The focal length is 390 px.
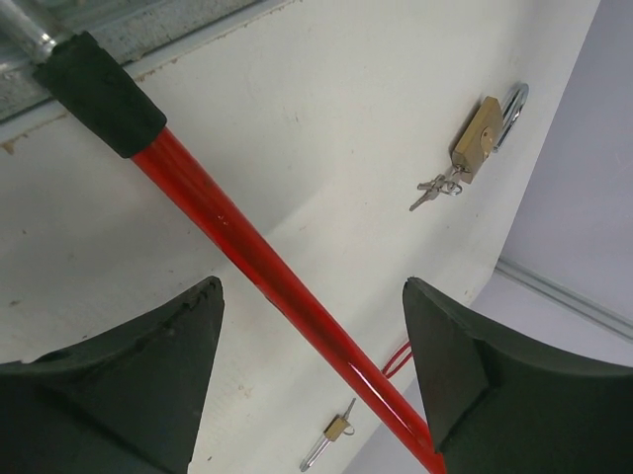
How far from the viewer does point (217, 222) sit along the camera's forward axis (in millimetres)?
123

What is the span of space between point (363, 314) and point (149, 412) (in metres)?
0.269

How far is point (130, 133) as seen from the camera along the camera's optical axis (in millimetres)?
99

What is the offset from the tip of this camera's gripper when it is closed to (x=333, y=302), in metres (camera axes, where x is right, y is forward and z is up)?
(0.013, 0.131, -0.028)

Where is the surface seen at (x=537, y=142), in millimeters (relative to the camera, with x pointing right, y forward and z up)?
(314, 545, 139)

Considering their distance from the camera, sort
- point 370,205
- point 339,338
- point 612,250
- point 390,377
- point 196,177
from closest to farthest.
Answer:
1. point 196,177
2. point 339,338
3. point 370,205
4. point 390,377
5. point 612,250

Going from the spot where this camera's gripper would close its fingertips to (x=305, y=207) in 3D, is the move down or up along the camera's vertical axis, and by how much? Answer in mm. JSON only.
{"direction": "up", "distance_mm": 34}

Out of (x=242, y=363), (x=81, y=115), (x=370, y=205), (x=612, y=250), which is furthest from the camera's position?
(x=612, y=250)

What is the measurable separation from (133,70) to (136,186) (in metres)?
0.035

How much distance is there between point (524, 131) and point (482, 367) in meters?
0.462

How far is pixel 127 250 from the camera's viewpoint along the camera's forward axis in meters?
0.132

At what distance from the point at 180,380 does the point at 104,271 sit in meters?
0.052

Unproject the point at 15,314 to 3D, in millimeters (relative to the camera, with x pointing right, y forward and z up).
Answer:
(-91, 114, -22)

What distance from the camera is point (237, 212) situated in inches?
5.06

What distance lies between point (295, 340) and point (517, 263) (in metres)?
0.768

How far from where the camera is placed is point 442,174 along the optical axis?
320 millimetres

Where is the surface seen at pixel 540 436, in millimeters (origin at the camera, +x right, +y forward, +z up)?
(36, 62, -32)

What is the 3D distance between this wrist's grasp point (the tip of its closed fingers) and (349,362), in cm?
4.2

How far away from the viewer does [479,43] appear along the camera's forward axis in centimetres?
25.5

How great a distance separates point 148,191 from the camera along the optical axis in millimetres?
127

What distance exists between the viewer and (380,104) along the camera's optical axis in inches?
8.00

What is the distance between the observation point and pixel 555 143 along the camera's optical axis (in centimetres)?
64.8

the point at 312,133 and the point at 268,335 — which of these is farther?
the point at 268,335

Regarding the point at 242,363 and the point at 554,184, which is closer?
the point at 242,363

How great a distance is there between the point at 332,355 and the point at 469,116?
0.233m

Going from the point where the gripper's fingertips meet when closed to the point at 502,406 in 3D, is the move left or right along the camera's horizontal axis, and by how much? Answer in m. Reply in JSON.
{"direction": "right", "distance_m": 0.036}
